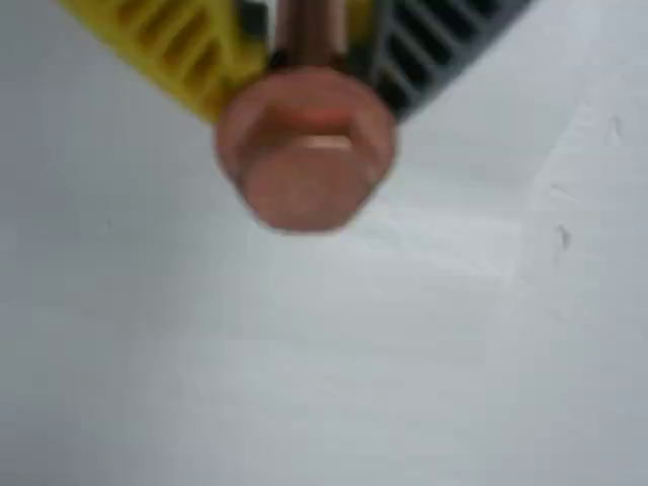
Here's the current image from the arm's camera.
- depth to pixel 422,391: 0.230m.
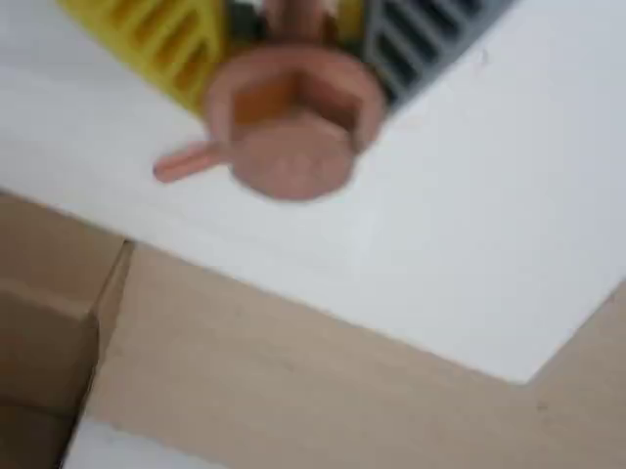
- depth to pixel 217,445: 0.279m.
